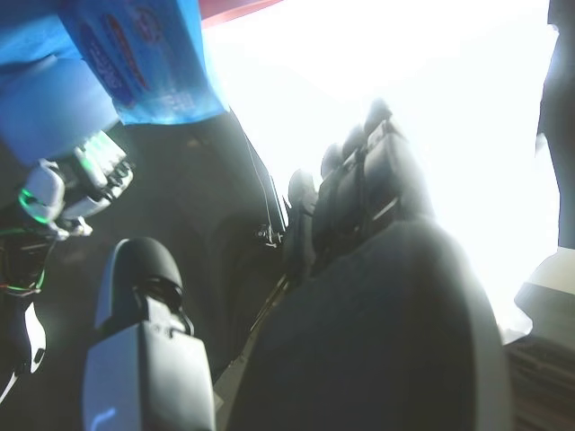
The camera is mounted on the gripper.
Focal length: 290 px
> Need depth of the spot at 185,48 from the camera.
About 13.1 centimetres
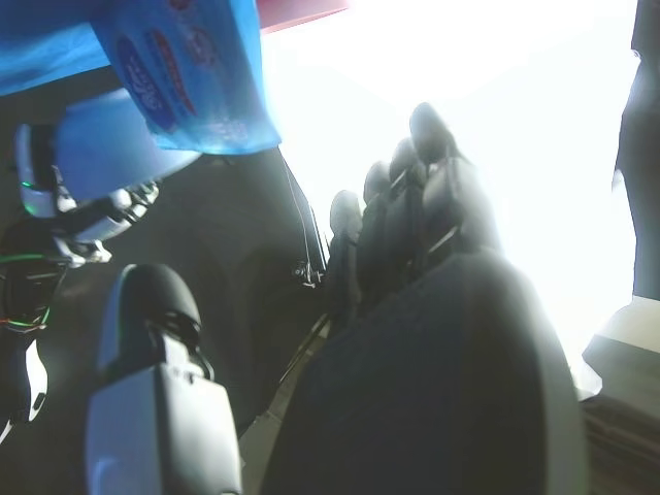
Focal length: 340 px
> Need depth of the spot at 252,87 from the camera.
About 13.9 centimetres
